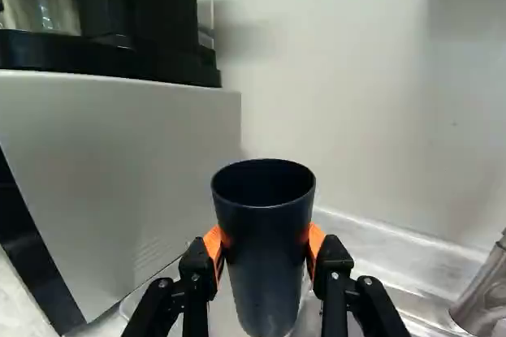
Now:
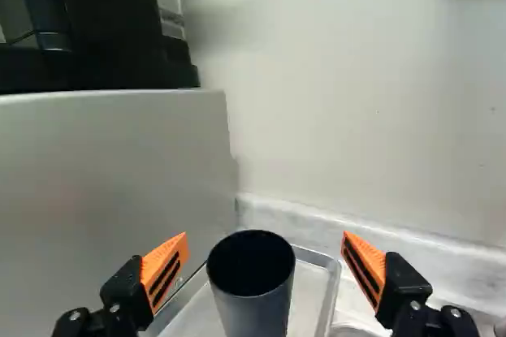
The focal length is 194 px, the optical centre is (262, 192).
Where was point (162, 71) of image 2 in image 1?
[195, 72]
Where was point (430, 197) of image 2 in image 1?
[404, 196]
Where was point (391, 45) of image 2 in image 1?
[378, 68]
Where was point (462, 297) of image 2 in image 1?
[425, 284]
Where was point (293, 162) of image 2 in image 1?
[293, 158]
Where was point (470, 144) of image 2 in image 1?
[437, 153]
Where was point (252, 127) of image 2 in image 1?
[260, 126]
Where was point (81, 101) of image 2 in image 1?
[143, 87]
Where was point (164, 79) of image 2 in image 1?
[196, 78]
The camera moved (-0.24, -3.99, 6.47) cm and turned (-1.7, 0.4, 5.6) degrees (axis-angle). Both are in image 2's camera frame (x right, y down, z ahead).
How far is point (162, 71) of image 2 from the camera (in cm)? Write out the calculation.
Same point in image 1: (195, 72)
Lens distortion: small
Corrected for the turn = (195, 72) rotated by (1.7, -0.4, -5.6) degrees = (180, 71)
Shift in x = 180 - 162 = 18 px
Pixels from centre = 180 - 262 = -82 px
Depth = (focal length × move right - pixels from centre × move ahead) / shift = (194 × (-0.24) - (-82) × 6.47) / 18 = (-46.56 - (-530.54)) / 18 = 483.98 / 18 = 26.9 cm
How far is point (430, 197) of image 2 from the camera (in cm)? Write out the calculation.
Same point in image 1: (404, 196)
Lens distortion: small
Corrected for the turn = (404, 196) rotated by (1.7, -0.4, -5.6) degrees = (401, 176)
Shift in x = 401 - 430 = -29 px
Pixels from centre = 401 - 262 = 139 px
Depth = (focal length × move right - pixels from centre × move ahead) / shift = (194 × (-0.24) - 139 × 6.47) / (-29) = (-46.56 - 899.33) / (-29) = -945.89 / (-29) = 32.6 cm
